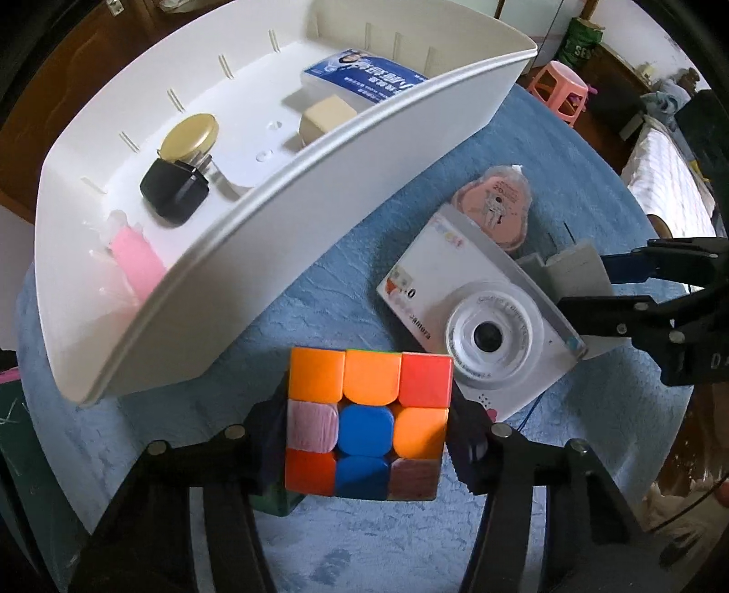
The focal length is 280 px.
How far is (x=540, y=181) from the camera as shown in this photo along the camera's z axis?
6.54 inches

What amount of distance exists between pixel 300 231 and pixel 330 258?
1.84 inches

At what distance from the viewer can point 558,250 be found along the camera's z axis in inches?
6.11

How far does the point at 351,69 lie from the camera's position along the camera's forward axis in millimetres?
143

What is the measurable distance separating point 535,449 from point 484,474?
19mm

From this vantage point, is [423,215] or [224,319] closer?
[224,319]

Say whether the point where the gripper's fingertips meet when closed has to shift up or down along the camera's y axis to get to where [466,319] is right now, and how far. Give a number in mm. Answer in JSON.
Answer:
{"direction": "up", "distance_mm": 29}

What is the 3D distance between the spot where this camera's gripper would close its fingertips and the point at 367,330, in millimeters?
26

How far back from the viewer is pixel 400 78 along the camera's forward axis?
0.141 meters

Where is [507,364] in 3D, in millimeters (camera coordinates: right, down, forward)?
(55, 23, 98)

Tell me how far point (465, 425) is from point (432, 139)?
0.133 meters

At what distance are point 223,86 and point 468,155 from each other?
23.7 cm

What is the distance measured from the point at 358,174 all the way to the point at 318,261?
0.061 meters

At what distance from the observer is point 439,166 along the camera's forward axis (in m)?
0.165

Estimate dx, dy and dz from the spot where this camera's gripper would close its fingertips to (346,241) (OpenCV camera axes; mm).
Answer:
(-10, -70, 23)

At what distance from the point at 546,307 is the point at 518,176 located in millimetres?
107

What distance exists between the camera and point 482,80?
0.096m

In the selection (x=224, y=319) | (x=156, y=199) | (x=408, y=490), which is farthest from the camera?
(x=156, y=199)

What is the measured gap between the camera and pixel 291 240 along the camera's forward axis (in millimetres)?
105

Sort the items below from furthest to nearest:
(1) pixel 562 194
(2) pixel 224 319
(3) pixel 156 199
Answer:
(1) pixel 562 194 > (3) pixel 156 199 > (2) pixel 224 319

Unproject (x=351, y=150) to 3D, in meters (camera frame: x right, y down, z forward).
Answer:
(-0.005, -0.051, 0.082)

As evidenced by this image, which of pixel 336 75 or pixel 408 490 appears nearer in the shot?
pixel 408 490

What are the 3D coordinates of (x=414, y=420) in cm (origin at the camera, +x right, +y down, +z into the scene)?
(1.6, 3.8, 8.7)

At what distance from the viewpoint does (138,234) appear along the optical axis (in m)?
0.137

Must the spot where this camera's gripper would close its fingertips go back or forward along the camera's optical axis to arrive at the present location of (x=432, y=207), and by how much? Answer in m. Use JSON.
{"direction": "forward", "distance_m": 0.028}

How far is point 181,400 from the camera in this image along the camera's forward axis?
0.439 ft

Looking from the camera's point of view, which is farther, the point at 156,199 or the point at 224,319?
the point at 156,199
